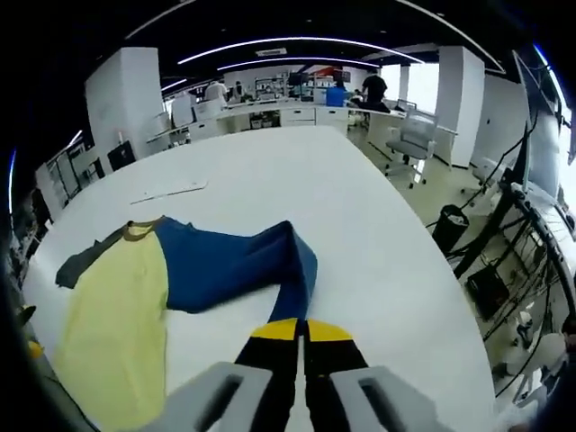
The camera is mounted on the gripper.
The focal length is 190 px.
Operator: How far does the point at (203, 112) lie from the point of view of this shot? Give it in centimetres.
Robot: Around 176.8 centimetres.
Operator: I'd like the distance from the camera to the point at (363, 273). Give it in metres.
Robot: Around 0.236 metres.
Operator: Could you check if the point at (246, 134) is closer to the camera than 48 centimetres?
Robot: No.
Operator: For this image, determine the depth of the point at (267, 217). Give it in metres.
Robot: Around 0.330 metres.
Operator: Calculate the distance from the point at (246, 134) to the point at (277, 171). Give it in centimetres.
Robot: Around 53.4 centimetres.
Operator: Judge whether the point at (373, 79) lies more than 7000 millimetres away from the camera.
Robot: No.
